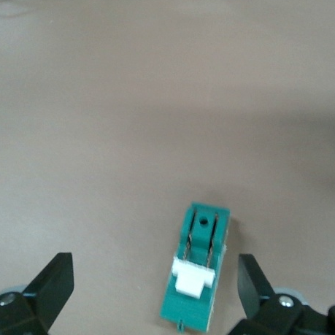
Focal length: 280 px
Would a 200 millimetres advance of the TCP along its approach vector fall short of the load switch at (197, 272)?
No

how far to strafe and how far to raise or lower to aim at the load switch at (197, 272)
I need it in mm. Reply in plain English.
The offset is 33 millimetres right and 43 millimetres down.

